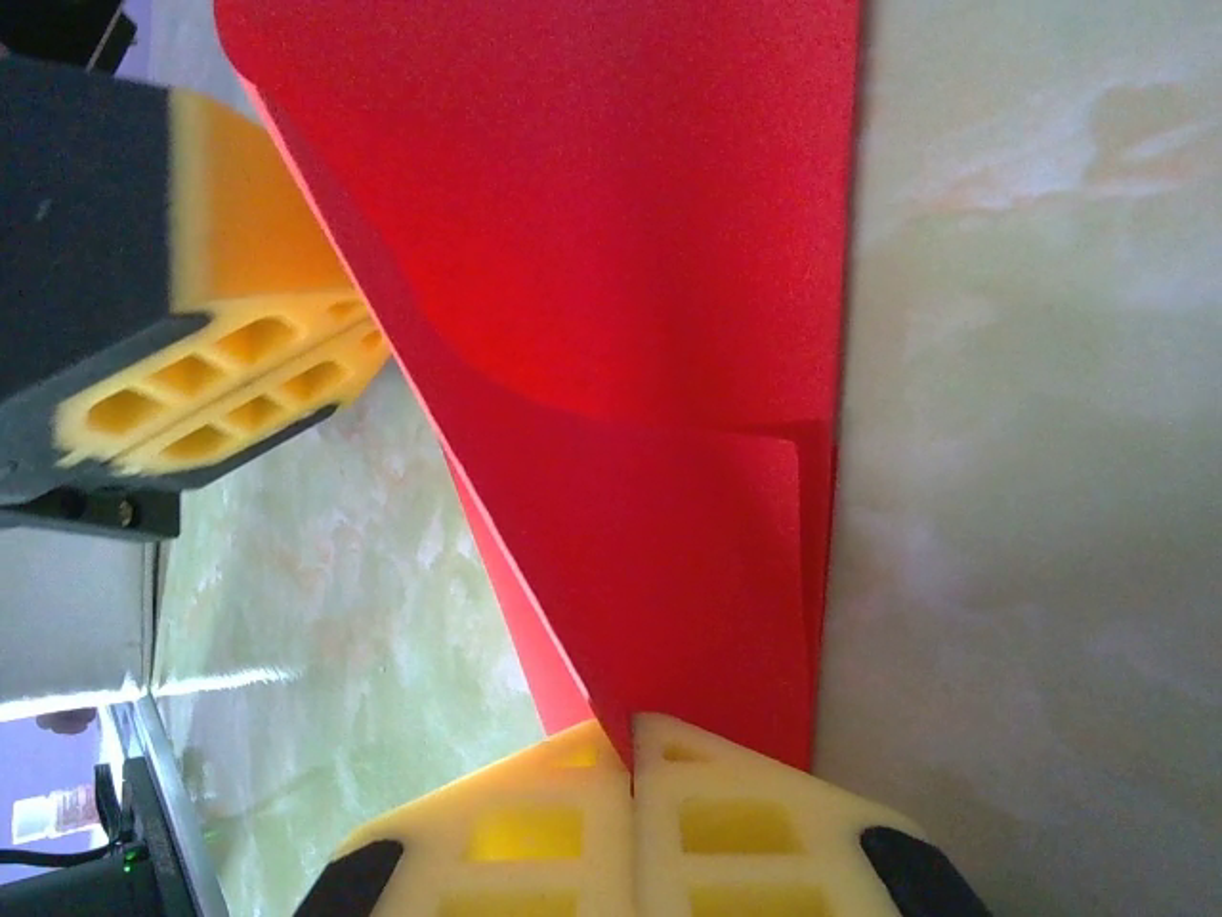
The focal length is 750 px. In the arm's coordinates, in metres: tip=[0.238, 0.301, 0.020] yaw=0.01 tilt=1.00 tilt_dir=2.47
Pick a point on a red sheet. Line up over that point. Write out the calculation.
Red sheet: pixel (583, 201)
Where the gripper would land: (686, 737)
Offset right in the picture ~ 0.006 m, ignoring height (the point only appears left of the landing spot because of the viewpoint)
Offset up in the picture ~ 0.068 m
Picture right, in the arm's axes = (cos(yaw), sin(yaw)) = (cos(0.01), sin(0.01)) = (1.000, 0.010)
Picture up, in the arm's axes = (-sin(yaw), cos(yaw)) = (-0.010, 1.000)
Move = offset right * picture right + offset up * picture up = 0.006 * (1.000, 0.010) + 0.068 * (-0.010, 1.000) = (0.005, 0.068) m
Goal = tip + move = (0.238, 0.301) + (0.005, 0.068) = (0.243, 0.369) m
Distance to move = sqrt(0.005**2 + 0.068**2) = 0.068 m
Lined up before the move (within 0.02 m)? 0.068 >= 0.02, so no
